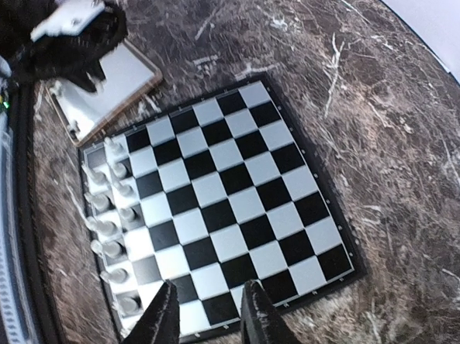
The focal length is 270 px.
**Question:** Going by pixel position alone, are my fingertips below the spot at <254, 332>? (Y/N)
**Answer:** N

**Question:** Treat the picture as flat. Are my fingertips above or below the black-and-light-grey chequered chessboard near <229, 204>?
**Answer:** below

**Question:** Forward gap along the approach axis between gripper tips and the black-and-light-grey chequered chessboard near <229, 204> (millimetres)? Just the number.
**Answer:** 171

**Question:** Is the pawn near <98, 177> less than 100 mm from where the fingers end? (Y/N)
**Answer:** N

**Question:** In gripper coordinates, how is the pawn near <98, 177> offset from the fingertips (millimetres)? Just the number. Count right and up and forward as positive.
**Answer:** [-139, -68, +206]

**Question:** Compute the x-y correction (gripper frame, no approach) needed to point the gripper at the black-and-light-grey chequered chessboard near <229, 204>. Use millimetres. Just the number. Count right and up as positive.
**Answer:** [+20, -79]

